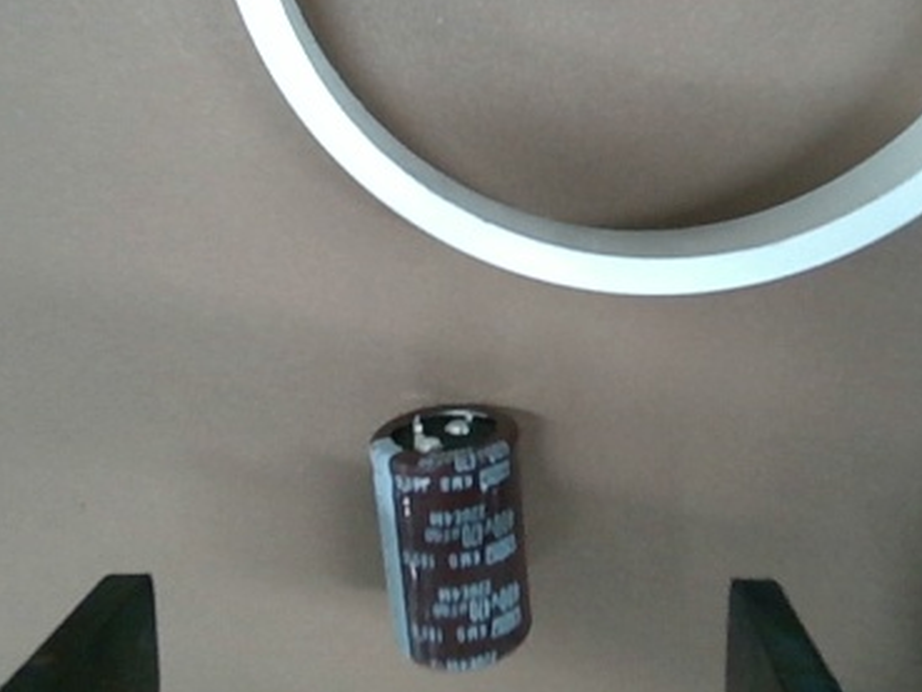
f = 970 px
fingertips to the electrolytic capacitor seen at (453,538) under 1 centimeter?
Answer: no
